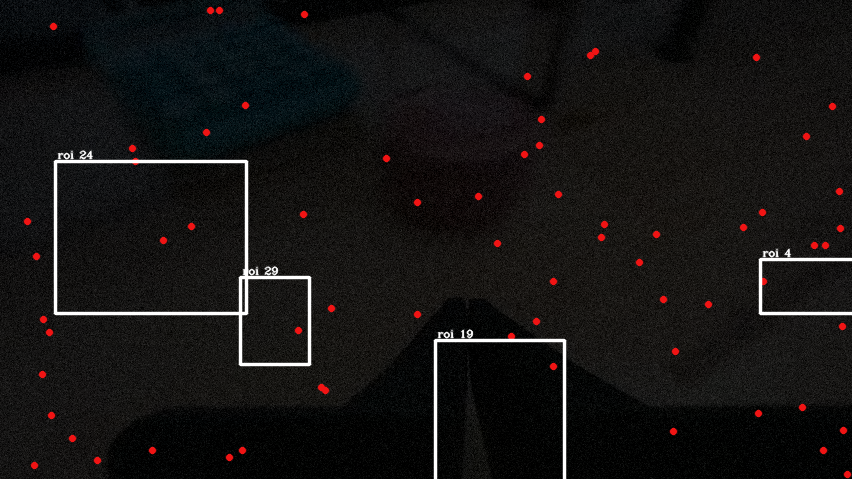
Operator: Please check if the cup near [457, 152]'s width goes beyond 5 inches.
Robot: no
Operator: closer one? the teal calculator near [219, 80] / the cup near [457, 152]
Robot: cup
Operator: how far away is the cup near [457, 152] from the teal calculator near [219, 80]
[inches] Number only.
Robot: 5.2
